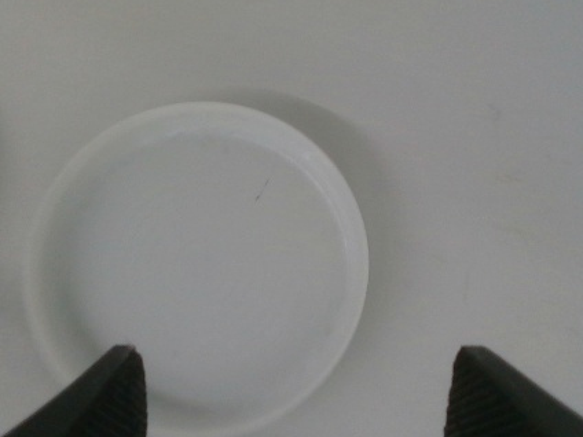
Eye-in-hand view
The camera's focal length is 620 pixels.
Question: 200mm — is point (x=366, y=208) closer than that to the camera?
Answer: No.

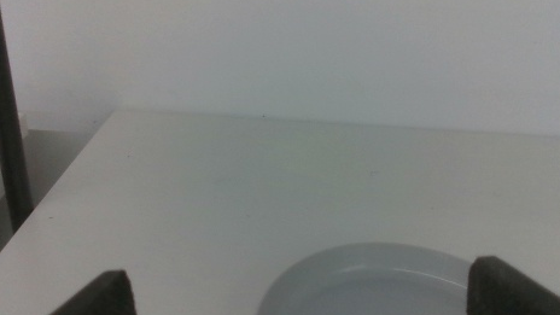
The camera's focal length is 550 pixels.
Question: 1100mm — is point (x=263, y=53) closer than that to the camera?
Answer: Yes.

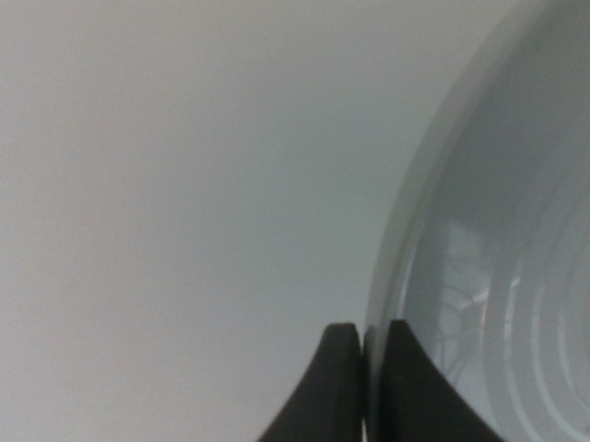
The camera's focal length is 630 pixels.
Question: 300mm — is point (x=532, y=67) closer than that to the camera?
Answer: Yes.

